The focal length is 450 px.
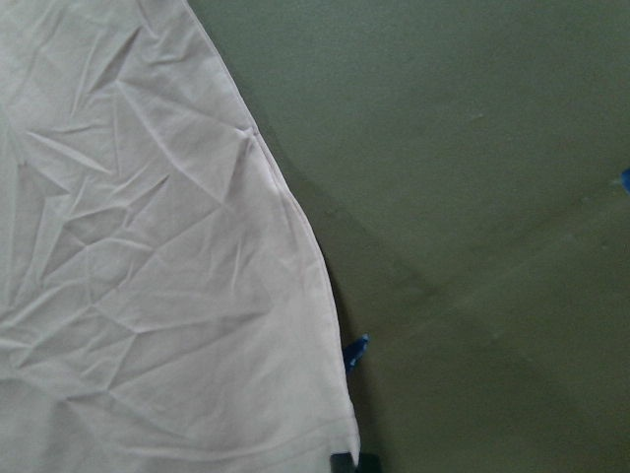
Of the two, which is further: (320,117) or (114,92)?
(114,92)

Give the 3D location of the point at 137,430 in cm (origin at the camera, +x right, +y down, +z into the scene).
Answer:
(-8.6, 9.4, 22.0)

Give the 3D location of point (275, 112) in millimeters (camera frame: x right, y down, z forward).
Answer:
(-19, -56, 210)

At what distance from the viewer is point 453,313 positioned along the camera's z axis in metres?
0.19

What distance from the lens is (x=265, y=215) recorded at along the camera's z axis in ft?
0.68

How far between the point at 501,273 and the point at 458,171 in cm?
4.6

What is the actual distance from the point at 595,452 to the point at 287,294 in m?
0.14

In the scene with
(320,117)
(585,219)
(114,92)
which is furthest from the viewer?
(114,92)

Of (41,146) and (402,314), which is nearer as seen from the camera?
(402,314)

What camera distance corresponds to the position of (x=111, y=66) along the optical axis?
0.23 meters

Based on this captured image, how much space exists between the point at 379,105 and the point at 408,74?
1.8 centimetres

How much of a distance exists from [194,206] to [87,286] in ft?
0.23

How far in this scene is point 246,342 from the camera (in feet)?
0.69

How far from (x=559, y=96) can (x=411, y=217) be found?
0.252ft

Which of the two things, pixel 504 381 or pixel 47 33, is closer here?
pixel 504 381

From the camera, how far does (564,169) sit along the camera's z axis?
0.604 ft

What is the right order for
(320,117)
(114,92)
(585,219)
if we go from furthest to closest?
(114,92) > (320,117) > (585,219)

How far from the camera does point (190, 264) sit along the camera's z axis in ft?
0.71

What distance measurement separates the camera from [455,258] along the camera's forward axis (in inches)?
7.56

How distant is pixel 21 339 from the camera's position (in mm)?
234

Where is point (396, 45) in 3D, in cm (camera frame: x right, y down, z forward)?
(3.5, -8.3, 20.0)

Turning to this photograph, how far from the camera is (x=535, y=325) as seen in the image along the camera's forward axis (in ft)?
0.61

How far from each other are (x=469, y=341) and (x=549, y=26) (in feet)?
0.44
